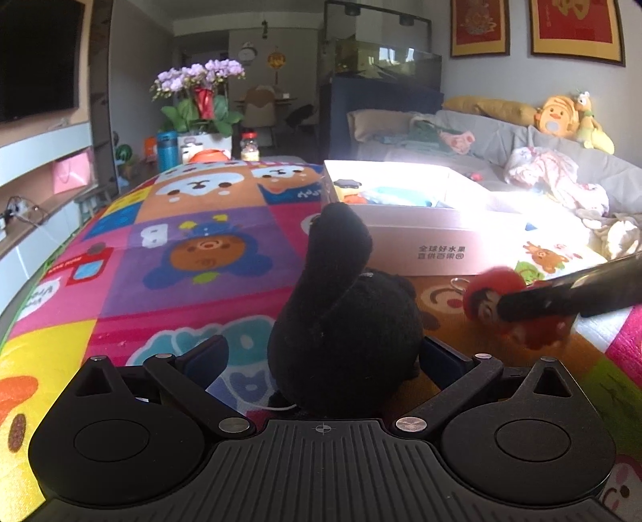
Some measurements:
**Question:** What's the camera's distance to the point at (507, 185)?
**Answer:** about 104.5 centimetres

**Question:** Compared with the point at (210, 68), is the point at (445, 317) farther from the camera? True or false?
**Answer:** false

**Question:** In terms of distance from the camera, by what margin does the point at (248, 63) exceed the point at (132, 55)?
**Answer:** about 195.9 centimetres

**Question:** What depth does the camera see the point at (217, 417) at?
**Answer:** about 6.3 centimetres

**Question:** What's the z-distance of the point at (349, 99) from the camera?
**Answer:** about 197.6 centimetres

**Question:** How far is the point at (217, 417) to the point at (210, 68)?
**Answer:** about 126.3 centimetres

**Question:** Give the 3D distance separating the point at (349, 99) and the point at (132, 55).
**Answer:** about 269.6 centimetres

